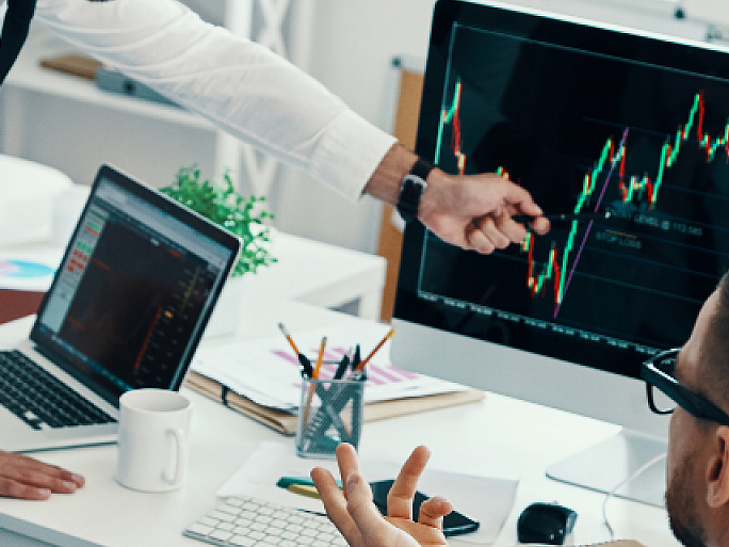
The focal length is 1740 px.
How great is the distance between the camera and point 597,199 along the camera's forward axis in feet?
6.43

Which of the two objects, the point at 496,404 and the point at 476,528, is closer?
the point at 476,528

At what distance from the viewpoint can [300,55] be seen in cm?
443

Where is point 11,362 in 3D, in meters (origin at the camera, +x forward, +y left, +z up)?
(2.21, 0.44, -0.11)

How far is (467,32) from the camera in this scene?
79.0 inches

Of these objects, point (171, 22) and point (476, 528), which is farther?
point (171, 22)

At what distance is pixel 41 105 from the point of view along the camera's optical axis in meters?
4.78

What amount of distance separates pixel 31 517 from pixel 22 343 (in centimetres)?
53

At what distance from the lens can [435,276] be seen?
2081 mm

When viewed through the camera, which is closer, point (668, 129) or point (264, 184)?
point (668, 129)

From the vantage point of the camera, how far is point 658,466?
2044 mm

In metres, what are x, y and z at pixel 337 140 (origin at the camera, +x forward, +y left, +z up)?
(2.27, 0.03, 0.17)

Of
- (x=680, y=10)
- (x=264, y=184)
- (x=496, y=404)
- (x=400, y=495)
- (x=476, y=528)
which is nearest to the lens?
(x=400, y=495)

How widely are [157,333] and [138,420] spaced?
24cm

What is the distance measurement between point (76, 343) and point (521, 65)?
0.66m

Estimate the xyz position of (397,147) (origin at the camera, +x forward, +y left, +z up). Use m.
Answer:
(2.22, -0.04, 0.16)

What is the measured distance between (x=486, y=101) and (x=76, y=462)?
0.62m

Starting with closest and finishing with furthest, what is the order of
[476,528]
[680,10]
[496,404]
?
[476,528] < [496,404] < [680,10]

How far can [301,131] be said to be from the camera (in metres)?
2.33

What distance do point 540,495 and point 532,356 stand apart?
0.17 m

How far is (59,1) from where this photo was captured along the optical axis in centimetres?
225

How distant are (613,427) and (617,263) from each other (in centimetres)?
32

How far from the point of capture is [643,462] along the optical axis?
80.7 inches
